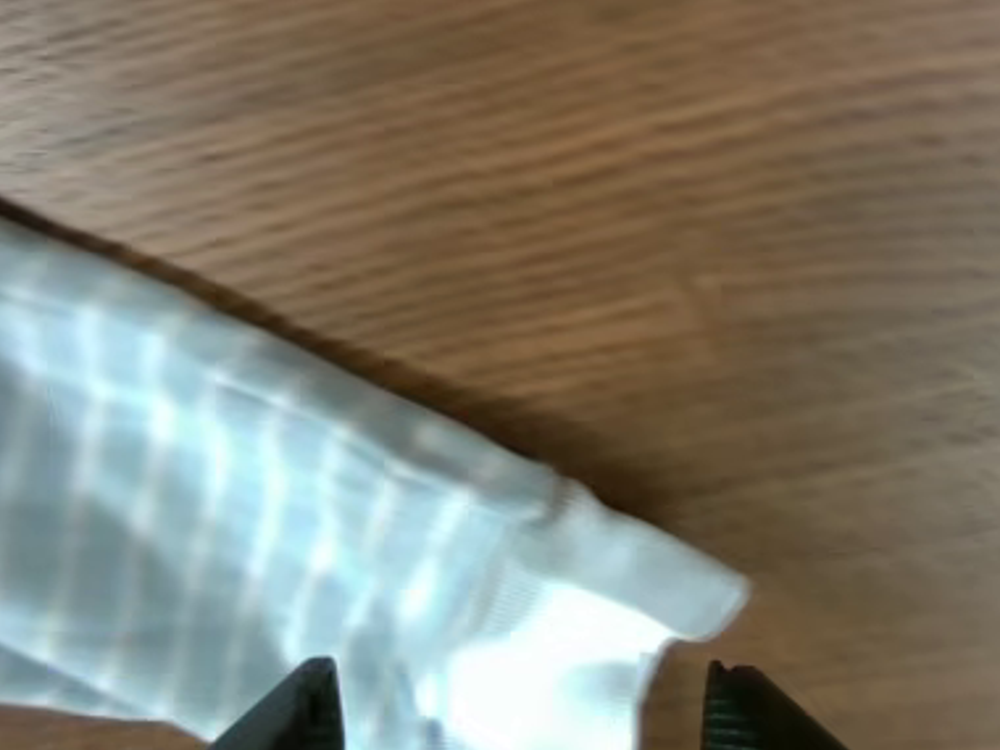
> Which way is the cloth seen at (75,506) from the gripper, left or right? Use a full sentence.
The side of the gripper that the cloth is on is the left.
> Advance the TCP 10 cm along its approach direction: would it remain short of the cloth?
nope
